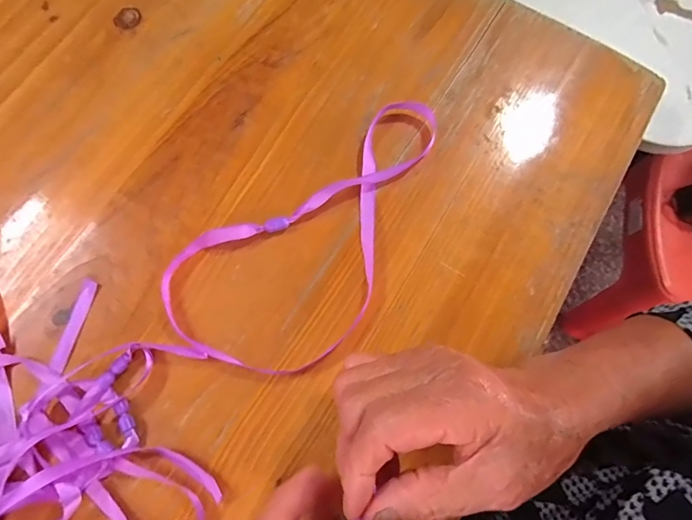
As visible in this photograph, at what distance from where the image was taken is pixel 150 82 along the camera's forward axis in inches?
12.90

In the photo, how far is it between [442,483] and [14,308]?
28.4cm

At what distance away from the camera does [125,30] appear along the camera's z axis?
34.3 centimetres

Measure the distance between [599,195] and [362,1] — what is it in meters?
0.24

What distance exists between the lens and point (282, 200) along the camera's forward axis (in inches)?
11.86

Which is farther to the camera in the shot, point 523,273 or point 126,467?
point 523,273

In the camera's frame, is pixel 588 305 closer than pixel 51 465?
No

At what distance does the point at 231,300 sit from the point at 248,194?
0.08 metres

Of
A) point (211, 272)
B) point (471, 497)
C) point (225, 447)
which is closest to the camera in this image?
point (471, 497)

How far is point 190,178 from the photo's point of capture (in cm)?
30.5

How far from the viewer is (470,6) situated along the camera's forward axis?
344 millimetres

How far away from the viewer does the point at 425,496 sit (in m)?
0.18

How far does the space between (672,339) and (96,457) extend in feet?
1.14

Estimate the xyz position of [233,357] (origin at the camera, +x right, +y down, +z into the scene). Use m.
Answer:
(-0.071, 0.061, 0.268)

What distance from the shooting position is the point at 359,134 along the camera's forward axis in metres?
0.31

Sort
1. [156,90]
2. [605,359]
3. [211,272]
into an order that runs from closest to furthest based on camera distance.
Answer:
[605,359] → [211,272] → [156,90]

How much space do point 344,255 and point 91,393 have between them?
0.18 m

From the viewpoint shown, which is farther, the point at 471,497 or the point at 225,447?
the point at 225,447

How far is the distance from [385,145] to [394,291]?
108mm

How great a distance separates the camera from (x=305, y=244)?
0.29 metres

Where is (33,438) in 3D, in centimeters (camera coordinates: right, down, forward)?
(-18.1, 10.3, 24.7)

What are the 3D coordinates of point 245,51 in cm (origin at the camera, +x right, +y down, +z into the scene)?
(-8.0, -16.6, 33.6)

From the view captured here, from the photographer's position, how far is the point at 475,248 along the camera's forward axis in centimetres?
29.3
